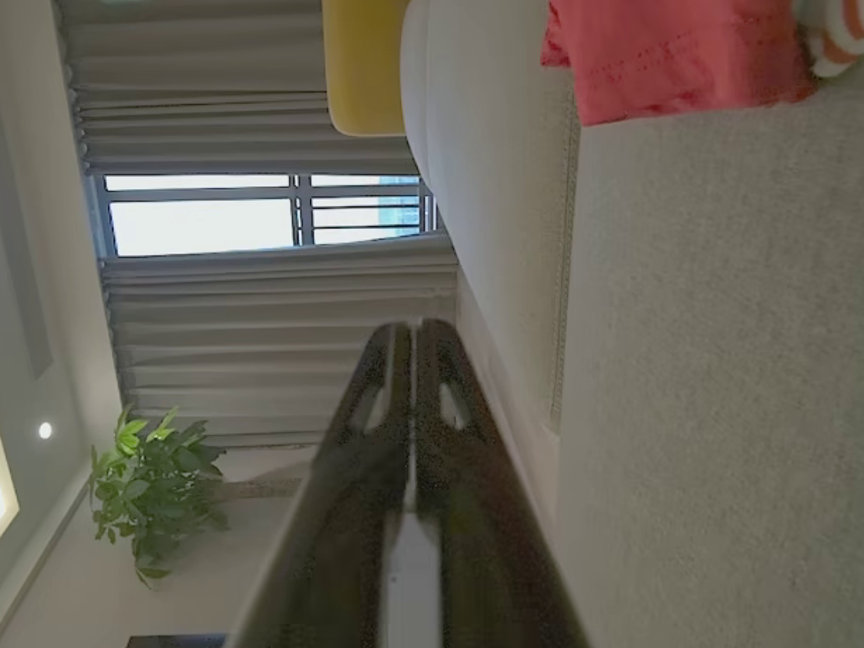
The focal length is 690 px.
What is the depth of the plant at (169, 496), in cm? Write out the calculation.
Physical size ≈ 57.8 cm
Edge pixels: (92, 502), (212, 493)
Apparent size = sqrt((212 - 92)^2 + (502 - 493)^2) = 120 px
Depth = focal length * physical size / apparent size = 690 * 57.8 / 120 = 332.4 cm
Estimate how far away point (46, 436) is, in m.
3.844
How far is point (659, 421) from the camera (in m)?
0.261
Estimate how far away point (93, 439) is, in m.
4.226
